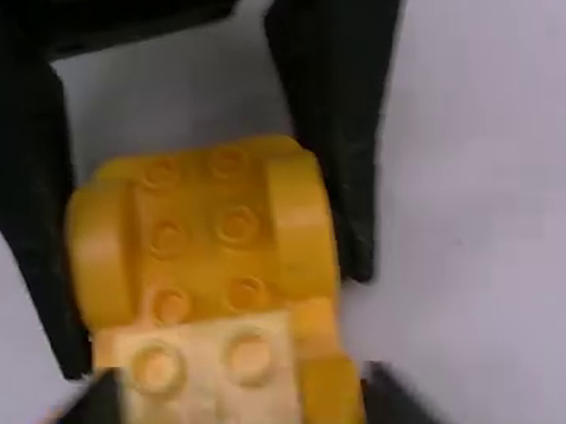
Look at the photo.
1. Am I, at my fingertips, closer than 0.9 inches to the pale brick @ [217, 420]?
Yes.
